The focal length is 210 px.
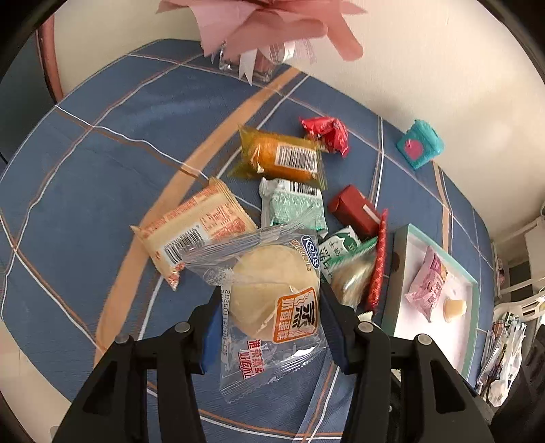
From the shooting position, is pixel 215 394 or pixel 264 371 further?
pixel 215 394

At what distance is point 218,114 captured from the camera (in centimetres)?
25.4

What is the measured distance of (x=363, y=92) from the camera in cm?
37.0

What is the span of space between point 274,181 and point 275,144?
3.9cm

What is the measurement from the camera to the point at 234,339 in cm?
9.4

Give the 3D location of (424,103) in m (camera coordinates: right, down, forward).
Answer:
(0.357, -0.305, 0.315)

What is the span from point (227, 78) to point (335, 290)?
0.378 metres

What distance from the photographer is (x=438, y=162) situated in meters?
0.417

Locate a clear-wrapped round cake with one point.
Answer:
(273,290)

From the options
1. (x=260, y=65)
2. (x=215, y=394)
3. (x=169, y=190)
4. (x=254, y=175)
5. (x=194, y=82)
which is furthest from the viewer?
(x=260, y=65)

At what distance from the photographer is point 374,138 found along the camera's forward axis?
0.342 meters

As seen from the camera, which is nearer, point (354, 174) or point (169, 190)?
point (169, 190)

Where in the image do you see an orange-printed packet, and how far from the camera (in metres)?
[191, 232], 0.159 metres

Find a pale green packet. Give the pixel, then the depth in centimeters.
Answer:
(293, 204), 20.6 centimeters

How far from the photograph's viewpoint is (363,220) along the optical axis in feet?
0.749

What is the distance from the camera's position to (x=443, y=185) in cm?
39.1

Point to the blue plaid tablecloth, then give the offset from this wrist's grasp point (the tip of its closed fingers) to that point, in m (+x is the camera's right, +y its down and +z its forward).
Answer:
[102, 153], offset (-0.215, -0.137, 0.057)

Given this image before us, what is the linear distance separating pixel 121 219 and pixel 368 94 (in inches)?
20.80

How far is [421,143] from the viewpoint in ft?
1.023

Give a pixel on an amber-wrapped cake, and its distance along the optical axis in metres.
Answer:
[283,160], 0.210 metres

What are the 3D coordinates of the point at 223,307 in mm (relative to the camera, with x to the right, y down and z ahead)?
(-23, 35, 95)

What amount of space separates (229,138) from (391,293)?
11.13 inches
